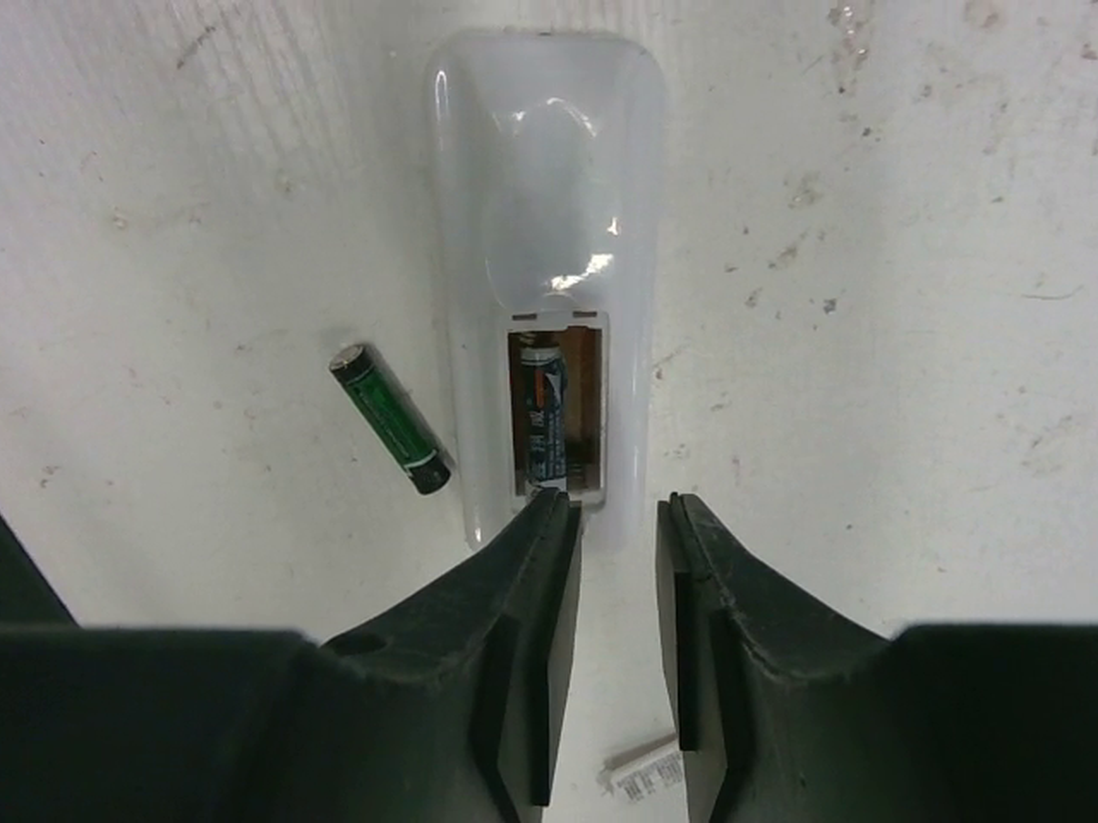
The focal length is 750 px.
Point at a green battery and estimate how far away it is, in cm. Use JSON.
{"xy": [361, 378], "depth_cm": 17.9}
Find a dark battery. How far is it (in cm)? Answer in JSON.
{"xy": [542, 360], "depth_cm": 17.3}
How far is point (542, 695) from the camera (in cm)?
10.7
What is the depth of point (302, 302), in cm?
17.6
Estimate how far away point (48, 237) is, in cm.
15.8
